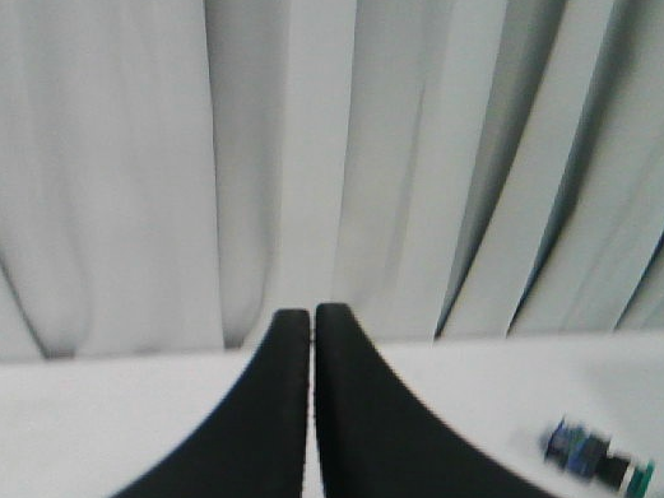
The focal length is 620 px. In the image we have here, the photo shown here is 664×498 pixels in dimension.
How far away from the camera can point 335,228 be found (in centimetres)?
52.9

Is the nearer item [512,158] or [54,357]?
[512,158]

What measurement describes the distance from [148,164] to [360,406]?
42.1 cm

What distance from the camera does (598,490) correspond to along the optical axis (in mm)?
553

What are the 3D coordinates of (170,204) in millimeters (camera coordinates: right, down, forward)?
(-129, -36, 495)

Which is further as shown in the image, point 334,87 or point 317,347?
point 334,87

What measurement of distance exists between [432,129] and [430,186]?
0.05 metres

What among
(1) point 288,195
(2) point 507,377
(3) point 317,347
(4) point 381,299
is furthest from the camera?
(2) point 507,377

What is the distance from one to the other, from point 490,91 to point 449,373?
0.31 metres

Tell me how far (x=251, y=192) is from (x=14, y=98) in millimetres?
185

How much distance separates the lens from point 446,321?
0.63m

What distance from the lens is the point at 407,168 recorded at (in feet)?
1.67

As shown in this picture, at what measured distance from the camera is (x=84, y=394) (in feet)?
1.92

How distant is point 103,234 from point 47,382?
0.592 ft

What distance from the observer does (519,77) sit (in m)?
0.50

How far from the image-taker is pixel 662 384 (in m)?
0.68

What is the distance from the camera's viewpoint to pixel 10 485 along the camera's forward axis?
507mm

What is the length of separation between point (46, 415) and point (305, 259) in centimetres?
26.9

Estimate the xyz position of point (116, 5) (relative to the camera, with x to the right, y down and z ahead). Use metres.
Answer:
(-0.142, -0.160, 0.405)

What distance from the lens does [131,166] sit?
0.47 metres

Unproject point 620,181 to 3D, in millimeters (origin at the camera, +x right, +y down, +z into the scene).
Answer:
(251, -59, 549)

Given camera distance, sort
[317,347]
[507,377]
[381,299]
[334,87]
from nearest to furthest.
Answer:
[317,347] < [334,87] < [381,299] < [507,377]

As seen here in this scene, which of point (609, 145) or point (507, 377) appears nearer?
point (609, 145)
